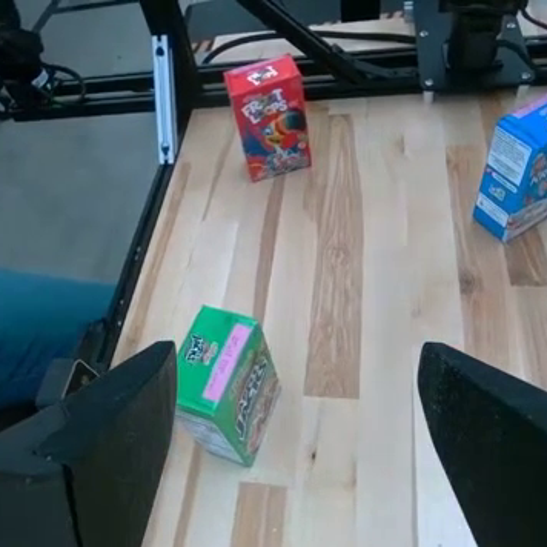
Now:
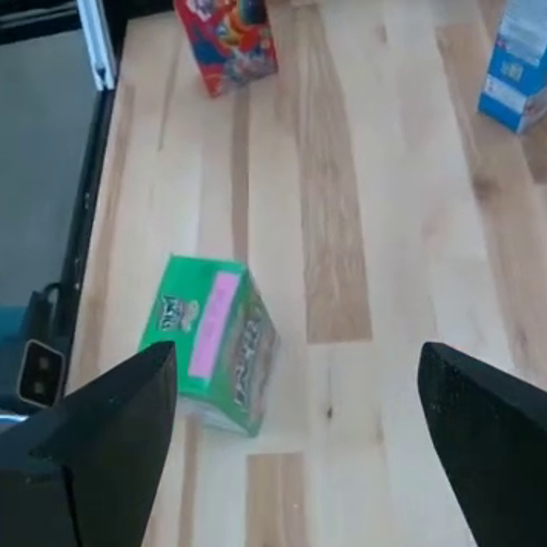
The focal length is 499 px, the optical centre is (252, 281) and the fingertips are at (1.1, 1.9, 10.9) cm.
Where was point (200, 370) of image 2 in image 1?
[211, 395]
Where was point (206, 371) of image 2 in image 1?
[216, 396]
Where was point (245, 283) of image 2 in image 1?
[255, 334]
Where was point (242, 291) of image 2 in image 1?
[252, 340]
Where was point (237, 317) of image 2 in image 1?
[246, 360]
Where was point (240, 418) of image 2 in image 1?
[238, 446]
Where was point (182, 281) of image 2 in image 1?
[208, 326]
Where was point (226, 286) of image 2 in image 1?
[241, 334]
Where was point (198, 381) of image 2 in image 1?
[209, 403]
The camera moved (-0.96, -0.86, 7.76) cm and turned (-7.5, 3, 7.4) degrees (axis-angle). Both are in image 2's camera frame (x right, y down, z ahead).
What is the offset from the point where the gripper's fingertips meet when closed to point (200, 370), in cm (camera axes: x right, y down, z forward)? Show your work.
Match in image 1: (211, 395)
Lens distortion: small
Without the rotation = (211, 395) rotated by (7.5, -3, -7.4) degrees = (196, 334)
Disparity in y = 334 - 370 = -36 px
Pixels from centre = 334 - 281 = 53 px
Depth = (focal length * move down - pixels from centre * move ahead) / disparity = (499 * (-0.86) - 53 * 7.76) / (-36) = (-429.14 - 411.28) / (-36) = -840.42 / (-36) = 23.3 cm
Right of the camera = (x - centre x) * depth / focal length = (200 - 252) * 23.3 / 499 = -2.4 cm
Down from the camera = (y - centre y) * depth / focal length = (370 - 281) * 23.3 / 499 = 4.2 cm
From the fingertips = (right, down, depth) - fingertips = (-2.4, 4.2, 23.3) - (1.1, 1.9, 10.9) = (-3.5, 2.3, 12.4) cm
Between the fingers? no
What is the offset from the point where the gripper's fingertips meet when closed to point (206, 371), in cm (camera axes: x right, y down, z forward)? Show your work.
Match in image 1: (216, 396)
Lens distortion: small
Without the rotation = (216, 396) rotated by (7.5, -3, -7.4) degrees = (201, 335)
Disparity in y = 335 - 371 = -36 px
Pixels from centre = 335 - 281 = 54 px
Depth = (focal length * move down - pixels from centre * move ahead) / disparity = (499 * (-0.86) - 54 * 7.76) / (-36) = (-429.14 - 419.04) / (-36) = -848.18 / (-36) = 23.6 cm
Right of the camera = (x - centre x) * depth / focal length = (206 - 252) * 23.6 / 499 = -2.2 cm
Down from the camera = (y - centre y) * depth / focal length = (371 - 281) * 23.6 / 499 = 4.3 cm
From the fingertips = (right, down, depth) - fingertips = (-2.2, 4.3, 23.6) - (1.1, 1.9, 10.9) = (-3.3, 2.4, 12.7) cm
Between the fingers? no
